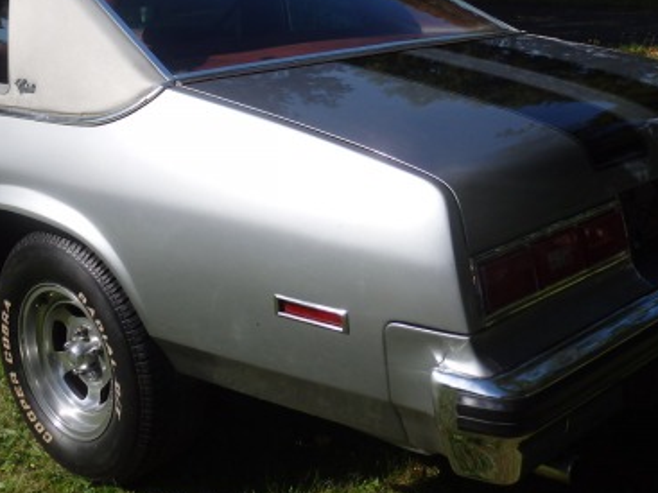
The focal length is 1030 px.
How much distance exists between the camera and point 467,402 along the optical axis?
7.33 ft

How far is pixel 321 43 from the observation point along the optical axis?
3.26m

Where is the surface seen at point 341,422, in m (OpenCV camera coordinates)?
(0.03, 0.42, 2.51)

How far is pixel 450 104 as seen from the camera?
2693mm

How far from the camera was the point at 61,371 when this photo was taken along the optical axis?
10.6 ft

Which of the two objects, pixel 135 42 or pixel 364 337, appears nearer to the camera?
pixel 364 337

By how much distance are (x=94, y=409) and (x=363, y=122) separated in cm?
131

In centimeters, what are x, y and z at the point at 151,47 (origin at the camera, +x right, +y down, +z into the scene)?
(-51, -58, 295)

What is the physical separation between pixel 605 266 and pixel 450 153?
534 millimetres

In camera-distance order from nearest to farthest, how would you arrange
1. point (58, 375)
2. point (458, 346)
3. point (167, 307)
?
point (458, 346), point (167, 307), point (58, 375)

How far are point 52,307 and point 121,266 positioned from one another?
19.4 inches

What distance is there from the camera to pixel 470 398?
7.31 feet

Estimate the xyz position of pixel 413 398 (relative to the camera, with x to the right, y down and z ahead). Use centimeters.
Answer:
(18, 33, 232)

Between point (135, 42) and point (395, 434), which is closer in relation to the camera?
point (395, 434)

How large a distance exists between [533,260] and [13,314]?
1637 millimetres

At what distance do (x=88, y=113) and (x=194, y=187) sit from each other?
508mm

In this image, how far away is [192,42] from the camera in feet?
10.0

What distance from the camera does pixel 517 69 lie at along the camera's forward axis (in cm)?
315

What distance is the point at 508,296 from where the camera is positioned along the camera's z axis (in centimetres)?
235

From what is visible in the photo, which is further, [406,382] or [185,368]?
[185,368]

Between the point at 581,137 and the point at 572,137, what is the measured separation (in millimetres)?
33

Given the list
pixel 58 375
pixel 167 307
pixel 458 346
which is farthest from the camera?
pixel 58 375

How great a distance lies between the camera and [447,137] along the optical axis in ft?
8.13
